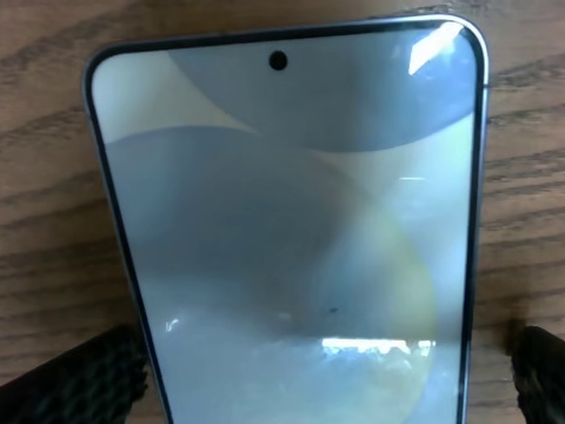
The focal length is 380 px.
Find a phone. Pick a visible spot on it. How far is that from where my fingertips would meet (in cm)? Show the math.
Where the fingertips would meet: at (313, 348), depth: about 9.5 cm
Phone: at (288, 139), depth: about 7.4 cm
Ahead = object depth - fingertip depth = 7.4 - 9.5 = -2.1 cm
Right of the fingertips: about -0.4 cm
Down from the fingertips: about -4.8 cm
Total distance = sqrt(ahead^2 + right^2 + down^2) = sqrt((-2.1)^2 + (-0.4)^2 + (-4.8)^2) = 5.3 cm
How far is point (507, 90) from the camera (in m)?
0.079
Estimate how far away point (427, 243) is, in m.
0.080
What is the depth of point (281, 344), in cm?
8.9
